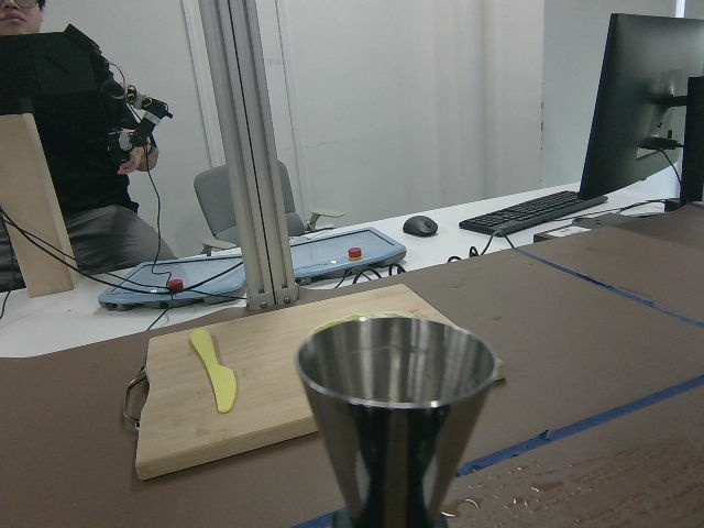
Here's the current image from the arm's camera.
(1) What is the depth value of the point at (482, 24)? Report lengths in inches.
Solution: Its depth is about 97.0 inches.
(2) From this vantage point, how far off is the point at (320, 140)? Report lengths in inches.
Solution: Roughly 102.8 inches.
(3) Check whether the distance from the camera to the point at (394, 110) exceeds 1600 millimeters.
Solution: Yep
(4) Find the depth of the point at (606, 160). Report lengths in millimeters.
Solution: About 953 millimeters.
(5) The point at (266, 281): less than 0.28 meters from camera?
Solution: Nope
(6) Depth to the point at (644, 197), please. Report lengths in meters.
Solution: Maybe 1.417 meters.
